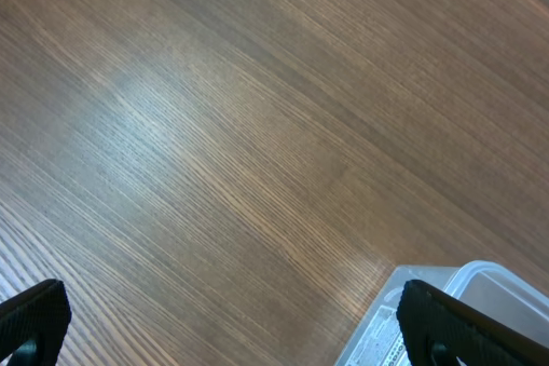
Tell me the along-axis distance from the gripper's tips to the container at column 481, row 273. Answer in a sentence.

That'd be 10.7 centimeters.

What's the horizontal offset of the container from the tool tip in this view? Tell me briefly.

Approximately 16.2 centimeters to the right.

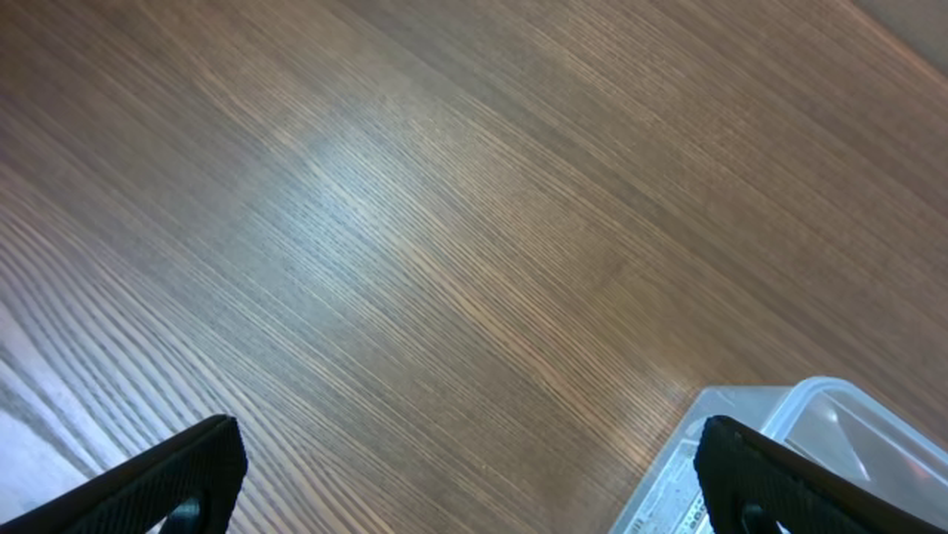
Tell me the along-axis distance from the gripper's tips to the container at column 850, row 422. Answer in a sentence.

That'd be 16.9 centimeters.

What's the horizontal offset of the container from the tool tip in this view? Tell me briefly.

Approximately 25.1 centimeters to the right.

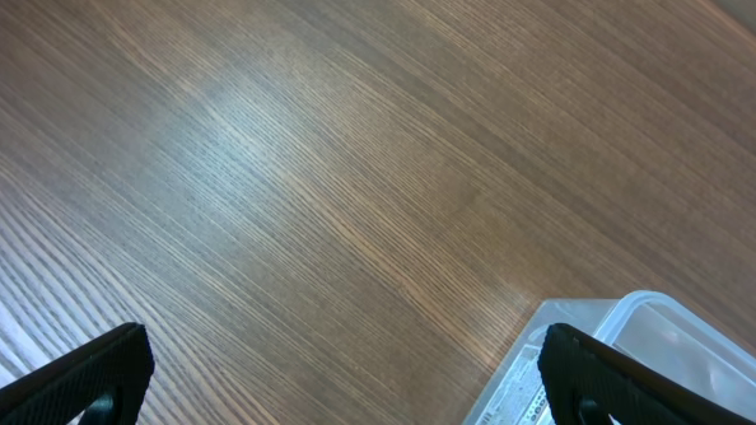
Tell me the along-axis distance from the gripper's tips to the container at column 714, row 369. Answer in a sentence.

That'd be 15.4 centimeters.

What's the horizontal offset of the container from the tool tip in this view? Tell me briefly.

Approximately 28.0 centimeters to the right.

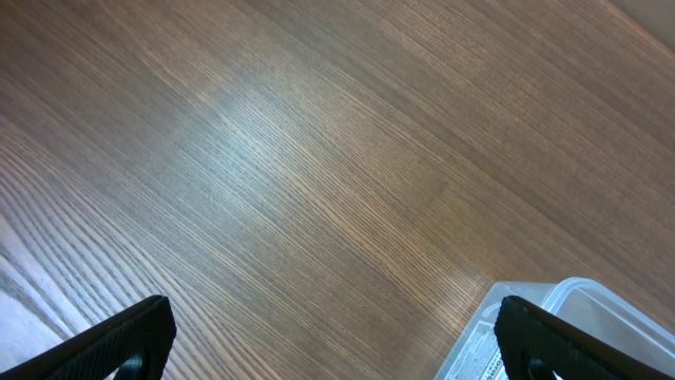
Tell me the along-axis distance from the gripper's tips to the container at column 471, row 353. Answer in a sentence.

That'd be 11.2 centimeters.

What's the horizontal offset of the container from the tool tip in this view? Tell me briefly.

Approximately 10.5 centimeters to the right.

